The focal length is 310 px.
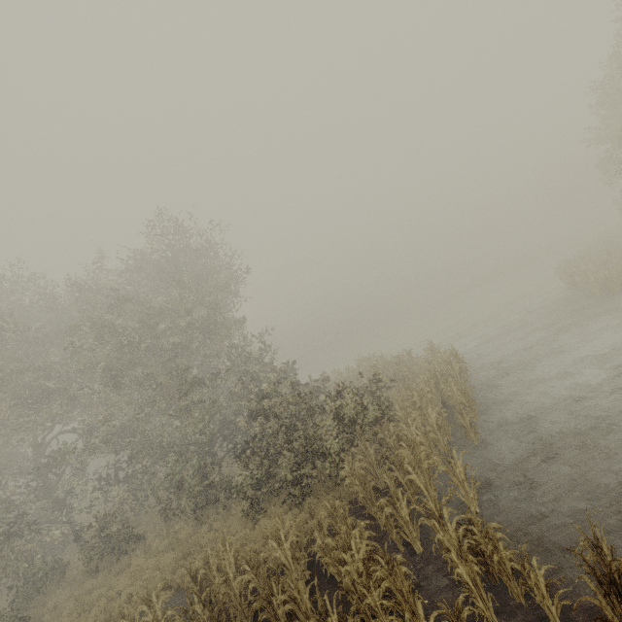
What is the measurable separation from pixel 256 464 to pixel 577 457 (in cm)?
1081

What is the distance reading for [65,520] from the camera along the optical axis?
54.6ft

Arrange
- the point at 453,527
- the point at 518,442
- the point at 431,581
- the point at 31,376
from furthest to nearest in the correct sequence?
1. the point at 31,376
2. the point at 518,442
3. the point at 431,581
4. the point at 453,527

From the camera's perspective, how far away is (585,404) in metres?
10.2

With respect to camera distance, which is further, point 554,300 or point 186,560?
point 554,300

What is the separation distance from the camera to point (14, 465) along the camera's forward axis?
760 inches

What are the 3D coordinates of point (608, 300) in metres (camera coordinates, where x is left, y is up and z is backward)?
(-17.45, 0.60, -18.22)

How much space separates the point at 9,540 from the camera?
12.9m

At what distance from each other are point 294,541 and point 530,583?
18.6ft

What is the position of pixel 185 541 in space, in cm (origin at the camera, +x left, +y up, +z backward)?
(542, -993, -1338)

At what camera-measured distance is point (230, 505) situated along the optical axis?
14.5 meters

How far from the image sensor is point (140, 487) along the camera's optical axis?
17844 mm

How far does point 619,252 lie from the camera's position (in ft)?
73.7

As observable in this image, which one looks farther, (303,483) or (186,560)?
(186,560)

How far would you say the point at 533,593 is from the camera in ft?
18.6

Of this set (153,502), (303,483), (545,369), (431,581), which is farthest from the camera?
(153,502)

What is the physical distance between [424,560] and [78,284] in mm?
20394

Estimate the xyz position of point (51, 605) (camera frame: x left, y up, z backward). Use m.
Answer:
(10.99, -12.51, -13.20)

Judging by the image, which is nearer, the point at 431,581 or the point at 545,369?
the point at 431,581

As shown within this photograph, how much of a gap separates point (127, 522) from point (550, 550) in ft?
59.0
